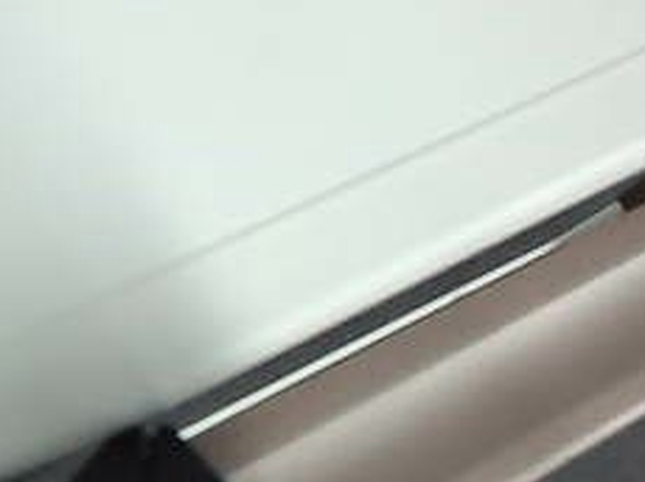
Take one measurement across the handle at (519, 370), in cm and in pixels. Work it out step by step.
Actual size ≈ 2.3 cm
Edge pixels: (475, 295), (571, 459)
Size in pixels = √((571 - 475)² + (459 - 295)²) = 190 px
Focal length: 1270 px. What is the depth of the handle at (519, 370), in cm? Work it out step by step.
Distance from the camera = focal length · actual size / size in pixels = 1270 · 2.3 / 190 = 15.4 cm
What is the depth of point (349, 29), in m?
0.133
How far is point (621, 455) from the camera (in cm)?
36.8
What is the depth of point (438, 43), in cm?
13.6
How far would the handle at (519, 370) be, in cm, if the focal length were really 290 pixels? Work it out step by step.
Distance from the camera = focal length · actual size / size in pixels = 290 · 2.3 / 190 = 3.5 cm
